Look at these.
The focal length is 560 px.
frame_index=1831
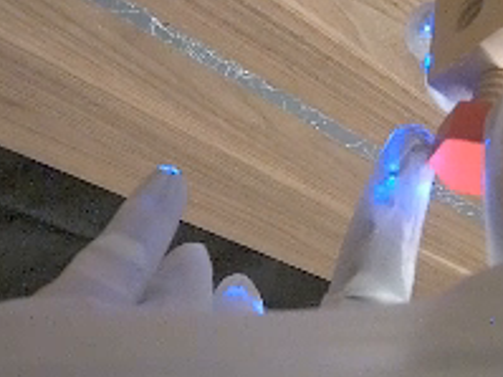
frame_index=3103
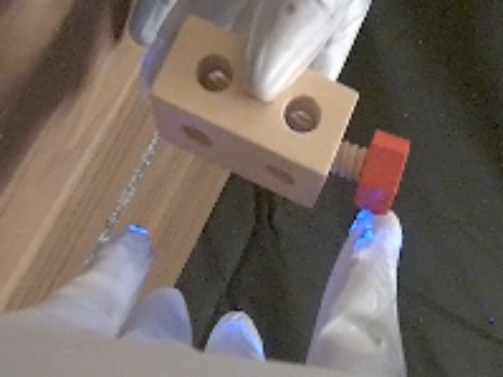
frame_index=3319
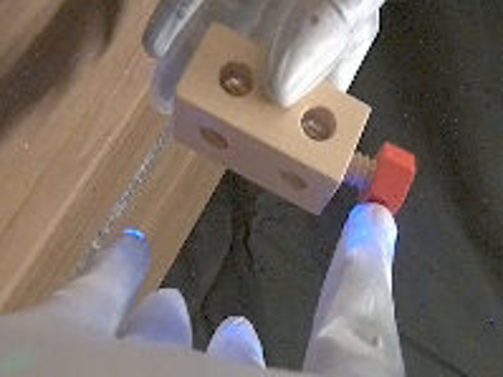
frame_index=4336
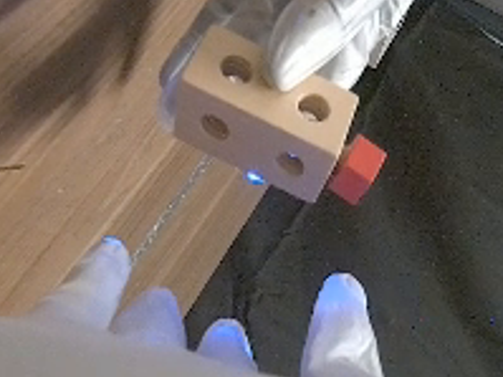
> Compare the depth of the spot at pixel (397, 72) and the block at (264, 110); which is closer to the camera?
The block at (264, 110) sits closer.
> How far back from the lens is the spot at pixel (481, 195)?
91.0cm.
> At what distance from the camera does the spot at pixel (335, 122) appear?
That's 21.1cm.
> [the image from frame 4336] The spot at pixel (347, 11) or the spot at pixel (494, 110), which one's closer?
Closer: the spot at pixel (347, 11)
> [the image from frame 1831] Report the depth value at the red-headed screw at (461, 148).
It's about 15.0cm away.
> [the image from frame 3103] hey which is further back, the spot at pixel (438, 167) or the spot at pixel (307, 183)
The spot at pixel (438, 167), it's more distant.
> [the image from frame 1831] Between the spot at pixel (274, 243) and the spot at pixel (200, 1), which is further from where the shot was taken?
The spot at pixel (274, 243) is deeper.
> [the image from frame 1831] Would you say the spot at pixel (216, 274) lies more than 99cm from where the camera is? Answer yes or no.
no
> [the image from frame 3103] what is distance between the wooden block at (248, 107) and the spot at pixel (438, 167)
~58.2cm
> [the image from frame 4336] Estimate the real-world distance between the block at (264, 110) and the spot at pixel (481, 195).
I get 79.7cm.
